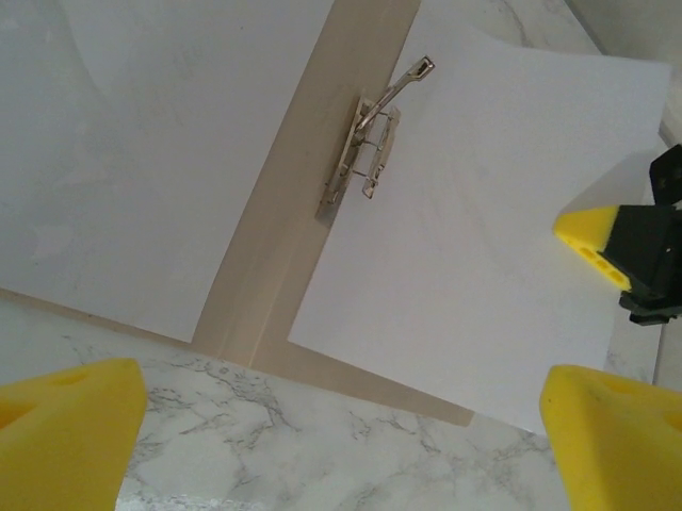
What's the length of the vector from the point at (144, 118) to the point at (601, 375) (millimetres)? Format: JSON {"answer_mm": 231}
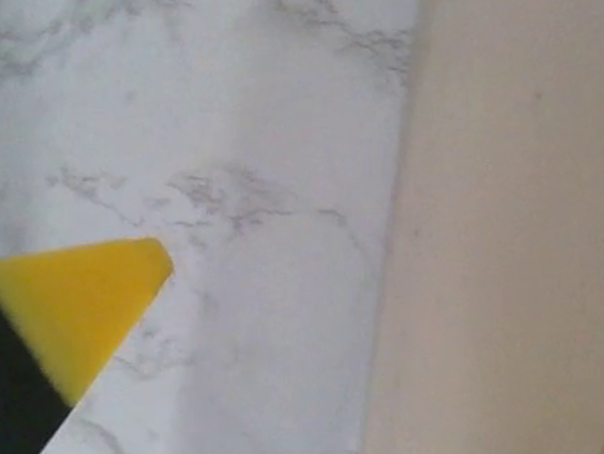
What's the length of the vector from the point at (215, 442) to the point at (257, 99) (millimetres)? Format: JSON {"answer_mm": 187}
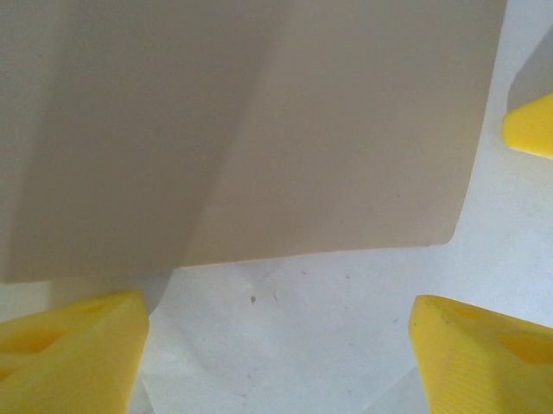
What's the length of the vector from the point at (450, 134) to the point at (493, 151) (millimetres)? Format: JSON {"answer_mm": 42}
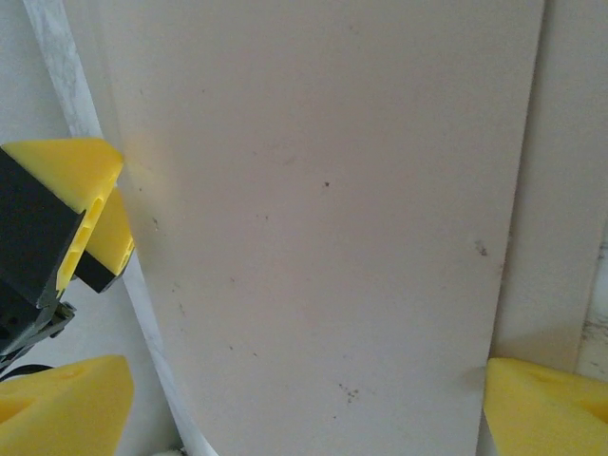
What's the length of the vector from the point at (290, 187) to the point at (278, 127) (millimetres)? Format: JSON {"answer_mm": 19}
